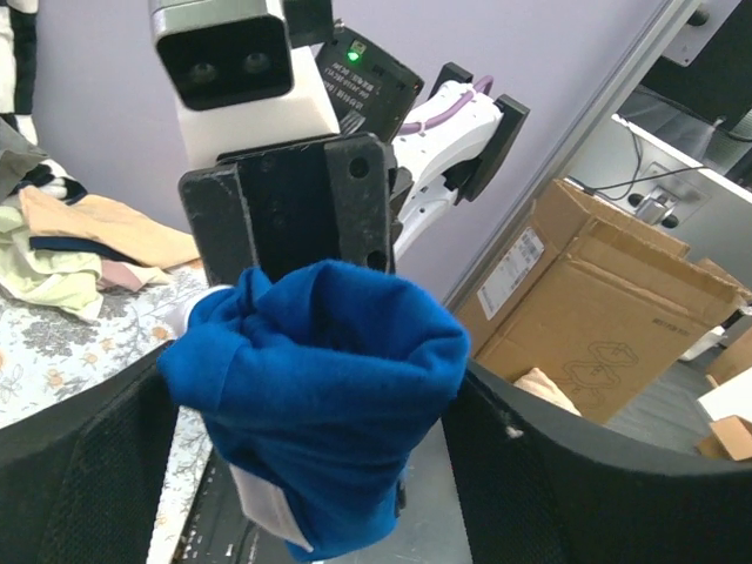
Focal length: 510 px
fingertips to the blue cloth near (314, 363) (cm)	5
